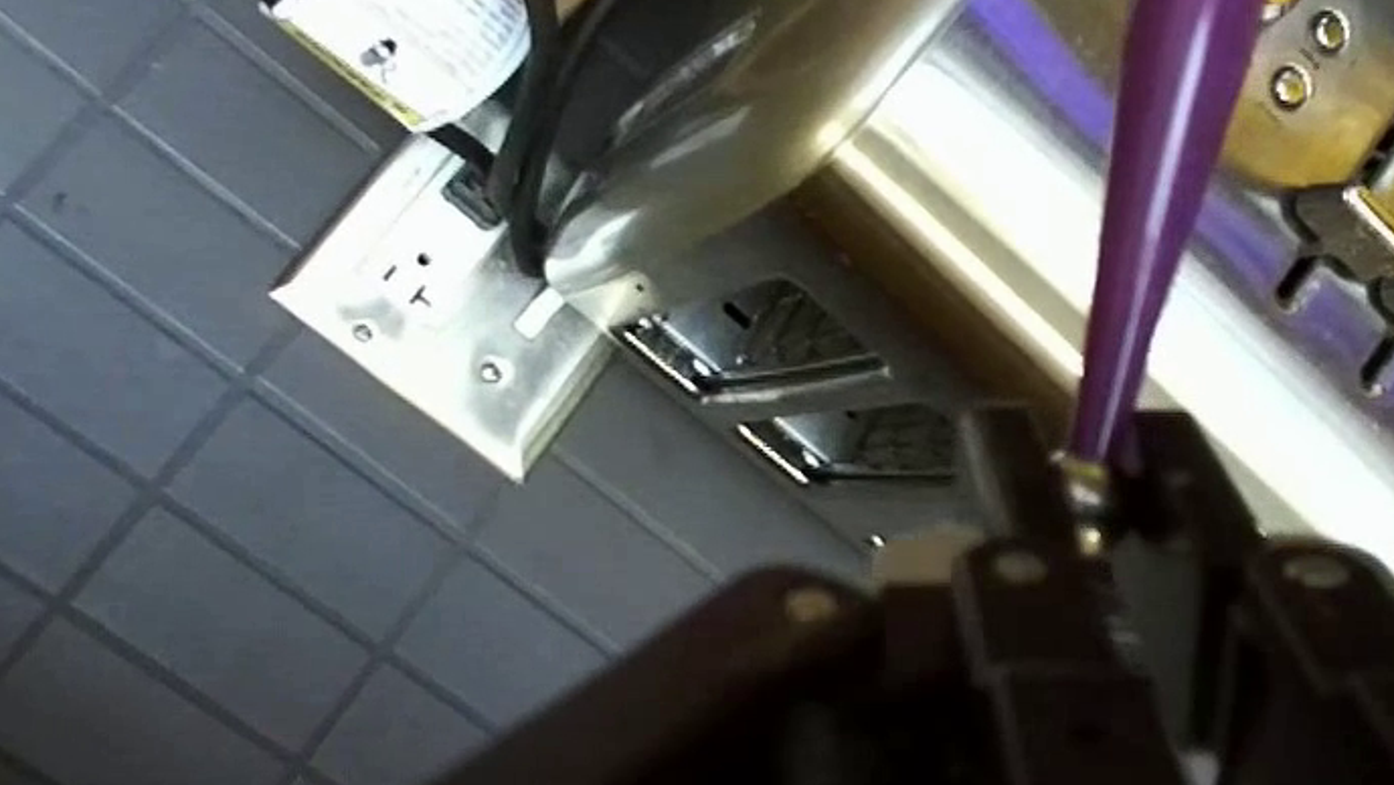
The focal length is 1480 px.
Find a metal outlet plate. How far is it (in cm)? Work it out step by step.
Position in the image: (448, 312)
Edge pixels: (342, 212), (580, 397)
Size in the image = √((580 - 342)² + (397 - 212)²) = 301 px
Real size ≈ 11.3 cm
Depth = focal length × real size / size in the image = 1480 × 11.3 / 301 = 55.6 cm
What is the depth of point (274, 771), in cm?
53.0
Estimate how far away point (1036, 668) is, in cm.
10.8
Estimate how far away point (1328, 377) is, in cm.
37.7
